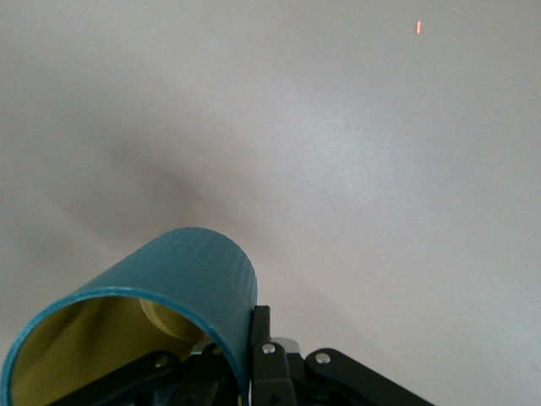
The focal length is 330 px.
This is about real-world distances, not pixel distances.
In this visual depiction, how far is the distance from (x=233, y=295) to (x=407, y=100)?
0.877 feet

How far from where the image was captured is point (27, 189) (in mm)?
321

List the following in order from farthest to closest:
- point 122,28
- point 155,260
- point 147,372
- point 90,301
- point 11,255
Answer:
1. point 11,255
2. point 122,28
3. point 90,301
4. point 155,260
5. point 147,372

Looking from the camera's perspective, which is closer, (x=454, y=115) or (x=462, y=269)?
(x=454, y=115)

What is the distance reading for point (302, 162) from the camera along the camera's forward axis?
0.32 meters

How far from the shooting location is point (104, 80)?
12.03 inches

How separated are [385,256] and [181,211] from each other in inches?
8.34

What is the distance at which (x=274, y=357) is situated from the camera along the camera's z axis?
0.11 metres

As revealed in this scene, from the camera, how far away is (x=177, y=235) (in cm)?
16.5

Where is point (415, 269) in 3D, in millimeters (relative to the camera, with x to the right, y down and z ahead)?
(148, 68, 338)

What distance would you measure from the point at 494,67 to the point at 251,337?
0.34m

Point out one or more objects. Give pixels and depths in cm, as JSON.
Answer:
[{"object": "cup", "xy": [190, 279], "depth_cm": 12.0}]

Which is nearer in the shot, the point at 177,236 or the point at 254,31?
the point at 177,236

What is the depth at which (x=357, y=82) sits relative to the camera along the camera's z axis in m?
0.31

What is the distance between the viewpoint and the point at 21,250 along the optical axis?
12.99 inches

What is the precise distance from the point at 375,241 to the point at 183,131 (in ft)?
0.72

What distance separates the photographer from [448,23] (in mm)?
301

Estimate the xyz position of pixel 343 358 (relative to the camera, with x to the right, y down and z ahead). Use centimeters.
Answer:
(2.4, 5.2, 11.0)
